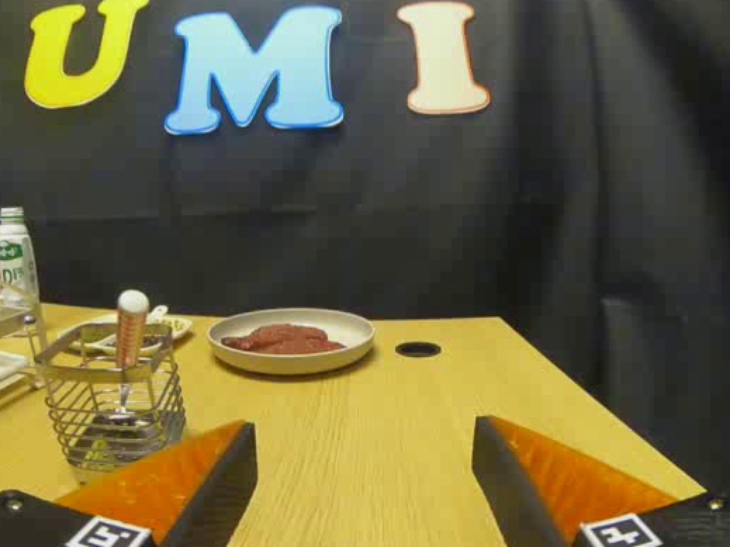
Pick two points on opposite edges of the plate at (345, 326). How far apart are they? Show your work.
Actual span ≈ 19.3 cm
Edge pixels: (210, 341), (372, 341)
Apparent span = 372 - 210 = 162 px
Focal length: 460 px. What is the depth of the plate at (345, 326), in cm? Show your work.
Distance = focal length × actual span / apparent span = 460 × 19.3 / 162 = 54.8 cm
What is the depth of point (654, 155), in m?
0.714
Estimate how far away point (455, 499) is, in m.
0.233
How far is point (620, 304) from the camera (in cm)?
76.5
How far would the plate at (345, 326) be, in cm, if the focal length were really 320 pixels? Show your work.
Distance = focal length × actual span / apparent span = 320 × 19.3 / 162 = 38.1 cm
